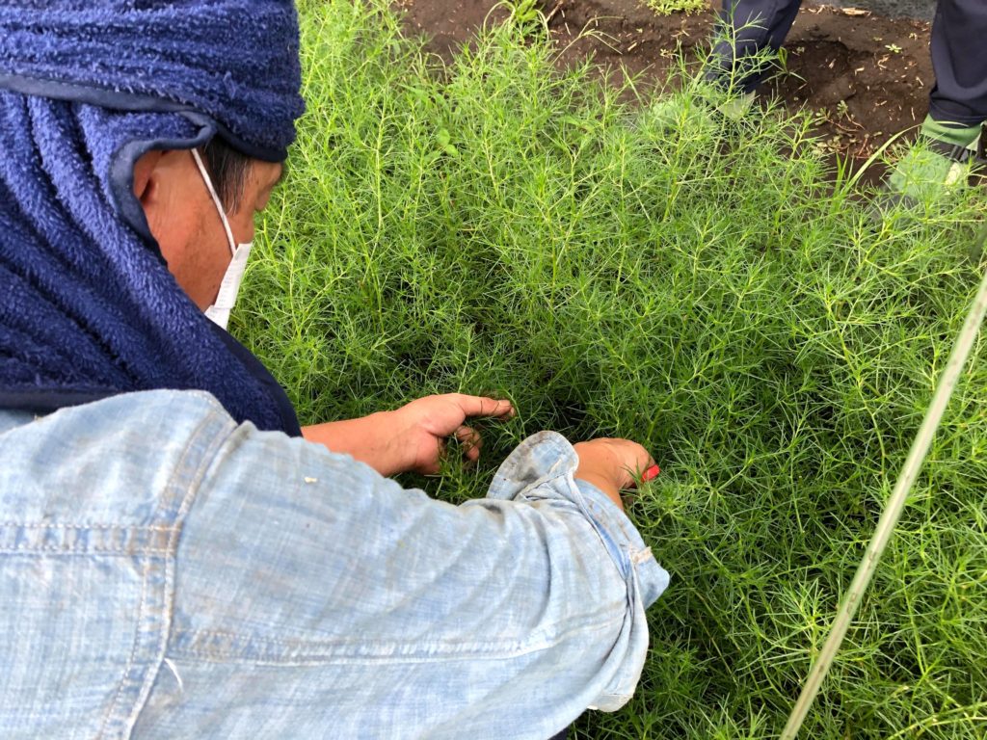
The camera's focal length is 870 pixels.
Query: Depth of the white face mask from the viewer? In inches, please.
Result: 30.7in
